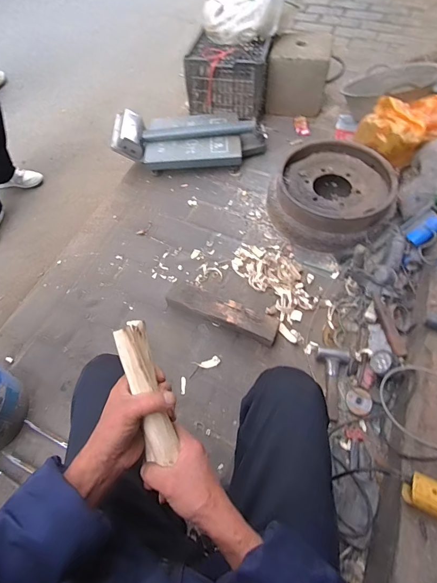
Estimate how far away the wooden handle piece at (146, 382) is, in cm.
47.3
